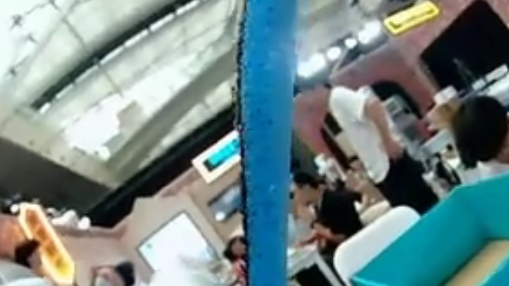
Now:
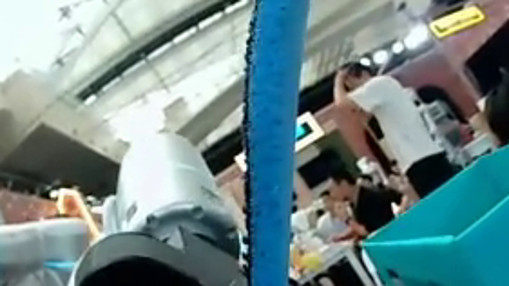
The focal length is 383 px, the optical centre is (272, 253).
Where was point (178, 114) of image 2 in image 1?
[132, 119]
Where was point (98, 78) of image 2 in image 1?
[52, 86]
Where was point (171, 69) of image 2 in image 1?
[123, 74]
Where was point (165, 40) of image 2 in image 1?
[117, 44]
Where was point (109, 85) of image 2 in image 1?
[63, 93]
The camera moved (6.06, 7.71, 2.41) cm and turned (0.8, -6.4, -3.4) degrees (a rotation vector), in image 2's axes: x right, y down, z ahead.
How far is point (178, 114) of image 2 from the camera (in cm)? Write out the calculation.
In image 1: (132, 119)
Lens distortion: too large to triangulate
Depth ≈ 674.5 cm
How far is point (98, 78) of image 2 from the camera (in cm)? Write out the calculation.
In image 1: (52, 86)
Lens distortion: too large to triangulate
Depth ≈ 503.4 cm
